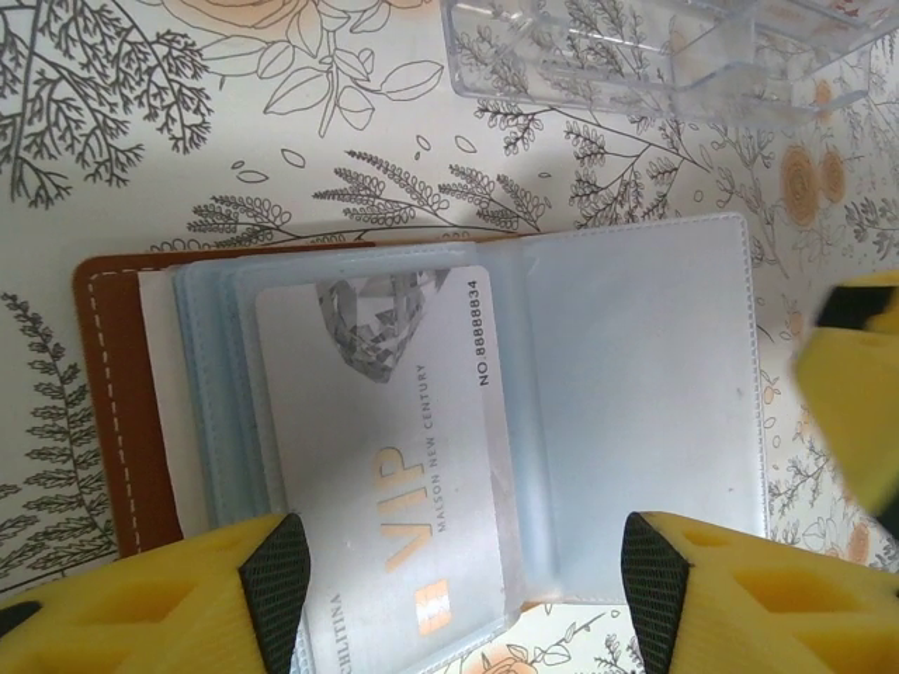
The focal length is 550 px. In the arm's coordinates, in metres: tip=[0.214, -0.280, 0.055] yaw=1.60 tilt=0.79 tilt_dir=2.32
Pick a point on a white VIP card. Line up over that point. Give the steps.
White VIP card: pixel (382, 364)
Where the gripper would land: (391, 507)
Error right in the image ≈ -0.002 m
Error up in the image ≈ 0.029 m
Image right, in the arm's axes = (cos(yaw), sin(yaw)) = (cos(1.60), sin(1.60)) = (-0.029, 1.000)
Image up, in the arm's axes = (-sin(yaw), cos(yaw)) = (-1.000, -0.029)
Move = error right * image right + error up * image up = -0.002 * (-0.029, 1.000) + 0.029 * (-1.000, -0.029) = (-0.029, -0.003) m
Target = tip + move = (0.214, -0.280) + (-0.029, -0.003) = (0.185, -0.283) m
Length of the move = sqrt((-0.029)^2 + (-0.003)^2) = 0.029 m
Already lined up (within 0.02 m)? 0.029 >= 0.02, so no
